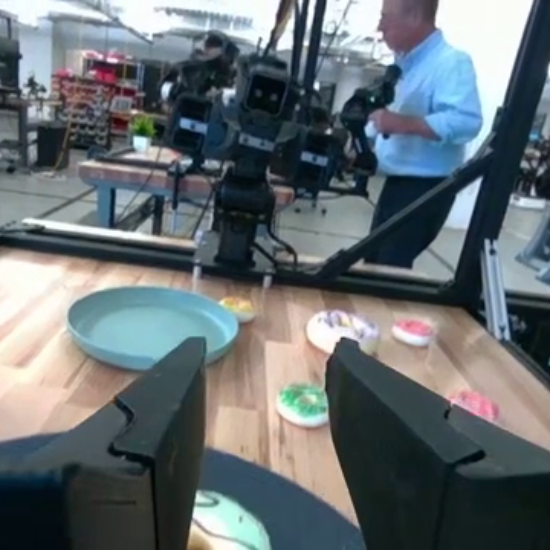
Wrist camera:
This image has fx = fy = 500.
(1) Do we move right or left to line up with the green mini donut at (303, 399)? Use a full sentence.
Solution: The side of the gripper that the green mini donut at (303, 399) is on is the right.
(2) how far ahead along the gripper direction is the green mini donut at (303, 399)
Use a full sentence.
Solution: Counting only the direction the gripper points, the green mini donut at (303, 399) is ahead of the jaw tips by 0.286 m.
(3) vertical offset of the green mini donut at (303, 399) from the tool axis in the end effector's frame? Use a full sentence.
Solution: The up/down move of the end effector in its own frame that lines it up with the green mini donut at (303, 399) is 0.198 m down.
